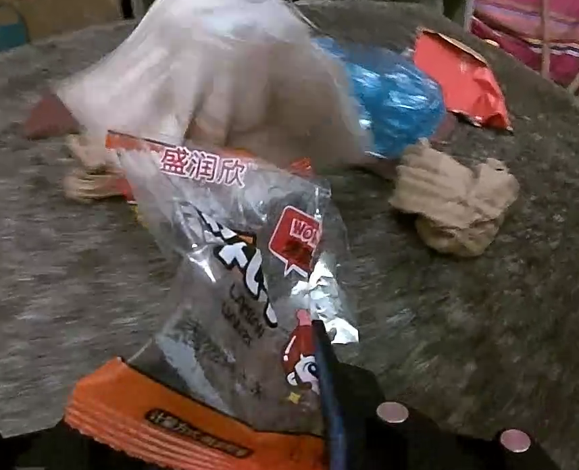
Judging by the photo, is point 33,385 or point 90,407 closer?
point 90,407

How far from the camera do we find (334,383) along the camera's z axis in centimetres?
8.6

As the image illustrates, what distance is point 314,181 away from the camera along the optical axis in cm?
13.2

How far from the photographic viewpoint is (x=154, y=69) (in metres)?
0.111

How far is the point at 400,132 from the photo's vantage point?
19.8cm

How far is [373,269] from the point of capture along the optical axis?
17.9 centimetres

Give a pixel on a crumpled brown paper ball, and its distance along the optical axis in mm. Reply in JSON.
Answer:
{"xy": [456, 198], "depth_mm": 177}

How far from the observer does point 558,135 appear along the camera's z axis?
27.8cm

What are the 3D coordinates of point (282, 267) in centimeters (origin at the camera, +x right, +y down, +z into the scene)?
(-0.2, 0.9, 11.4)

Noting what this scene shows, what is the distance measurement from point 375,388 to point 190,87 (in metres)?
0.096

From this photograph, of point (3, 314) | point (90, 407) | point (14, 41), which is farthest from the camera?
point (14, 41)

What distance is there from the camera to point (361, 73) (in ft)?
0.663

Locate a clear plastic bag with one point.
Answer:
[219,70]

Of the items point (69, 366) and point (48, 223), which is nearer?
point (69, 366)

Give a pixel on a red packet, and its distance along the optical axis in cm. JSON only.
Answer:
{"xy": [463, 77], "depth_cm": 27.0}

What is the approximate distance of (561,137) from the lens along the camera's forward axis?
0.277 meters

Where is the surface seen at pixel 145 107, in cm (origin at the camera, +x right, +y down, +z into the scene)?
(-4.2, -3.8, 11.5)

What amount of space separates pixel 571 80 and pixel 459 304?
1.752m

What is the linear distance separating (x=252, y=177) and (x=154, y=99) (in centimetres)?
3.8

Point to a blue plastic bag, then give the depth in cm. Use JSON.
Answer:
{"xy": [402, 104], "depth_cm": 19.3}
